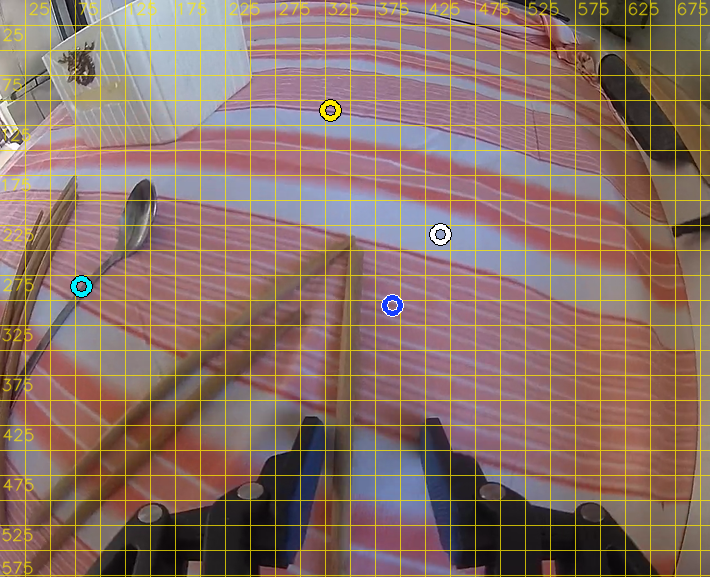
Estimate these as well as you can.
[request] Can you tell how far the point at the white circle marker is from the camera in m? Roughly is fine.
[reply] 0.16m.
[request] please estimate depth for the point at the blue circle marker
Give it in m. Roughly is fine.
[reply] 0.14m.
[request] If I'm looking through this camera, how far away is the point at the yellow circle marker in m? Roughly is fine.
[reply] 0.22m.
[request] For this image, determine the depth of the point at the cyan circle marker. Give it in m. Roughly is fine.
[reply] 0.16m.
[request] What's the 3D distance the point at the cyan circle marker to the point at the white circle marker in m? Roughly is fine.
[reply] 0.20m.
